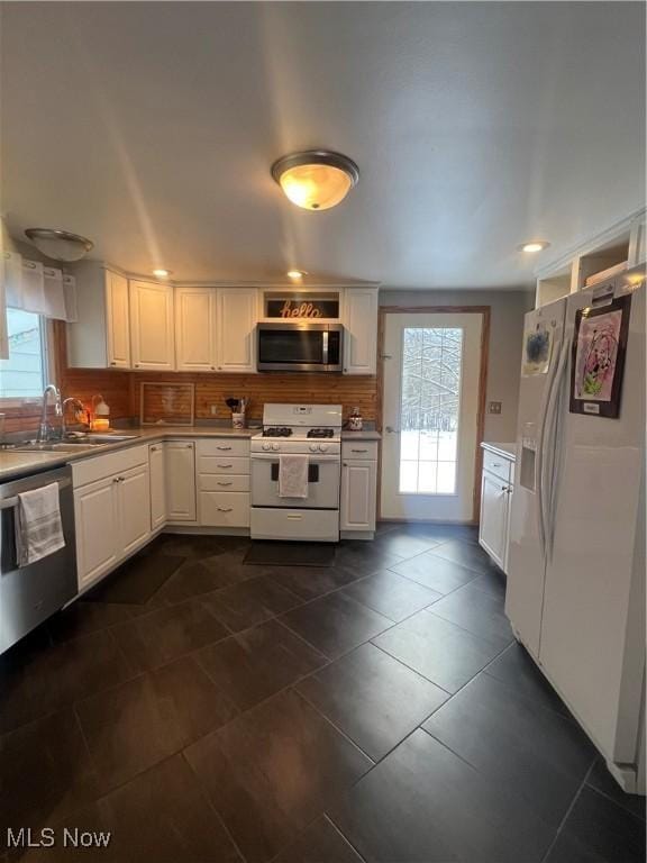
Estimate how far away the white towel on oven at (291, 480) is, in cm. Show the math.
Endpoints: (293, 455), (293, 498)
Actual size ≈ 35.6 cm
Size in the image = 498 - 455 = 43 px
Focal length ≈ 380 px
Distance from the camera = focal length * actual size / size in the image = 380 * 35.6 / 43 = 314.6 cm
